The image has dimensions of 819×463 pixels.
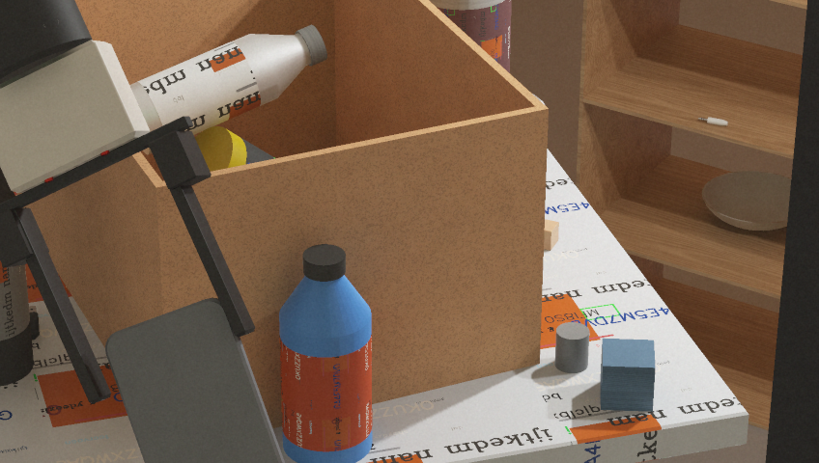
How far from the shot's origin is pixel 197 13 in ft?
6.729

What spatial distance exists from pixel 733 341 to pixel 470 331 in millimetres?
1891

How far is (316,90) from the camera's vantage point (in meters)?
2.135

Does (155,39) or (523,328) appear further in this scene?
(155,39)

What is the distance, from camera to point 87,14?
2009 mm

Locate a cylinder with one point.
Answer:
(572, 347)

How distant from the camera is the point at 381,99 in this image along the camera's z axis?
6.707 ft

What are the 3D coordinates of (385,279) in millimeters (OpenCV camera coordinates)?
(-17, 35, 1765)

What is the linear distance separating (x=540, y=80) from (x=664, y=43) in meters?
0.921

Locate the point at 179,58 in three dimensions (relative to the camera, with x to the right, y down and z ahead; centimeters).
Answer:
(-19.7, -14.8, 206.3)

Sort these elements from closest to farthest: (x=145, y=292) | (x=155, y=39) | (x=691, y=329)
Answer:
(x=145, y=292) → (x=155, y=39) → (x=691, y=329)

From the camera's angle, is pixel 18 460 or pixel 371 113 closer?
pixel 18 460

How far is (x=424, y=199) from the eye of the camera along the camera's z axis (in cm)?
174.6

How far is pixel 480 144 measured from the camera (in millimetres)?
1744

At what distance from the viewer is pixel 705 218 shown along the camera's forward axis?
11.609 ft

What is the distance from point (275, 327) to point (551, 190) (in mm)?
439

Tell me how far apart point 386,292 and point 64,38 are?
0.554 metres

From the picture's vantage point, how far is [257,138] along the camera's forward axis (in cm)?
213.3
